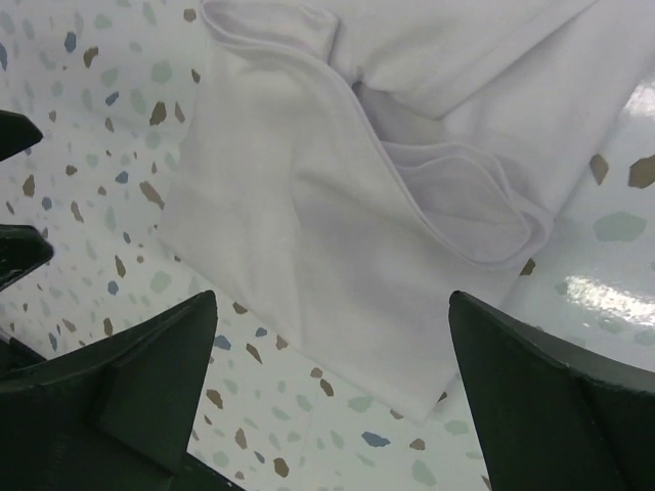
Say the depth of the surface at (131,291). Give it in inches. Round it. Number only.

13

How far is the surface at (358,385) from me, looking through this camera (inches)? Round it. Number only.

11

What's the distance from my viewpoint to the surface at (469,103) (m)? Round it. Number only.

0.19

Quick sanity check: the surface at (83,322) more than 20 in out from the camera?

no

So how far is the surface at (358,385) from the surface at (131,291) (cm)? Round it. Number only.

21

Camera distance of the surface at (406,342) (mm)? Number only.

245

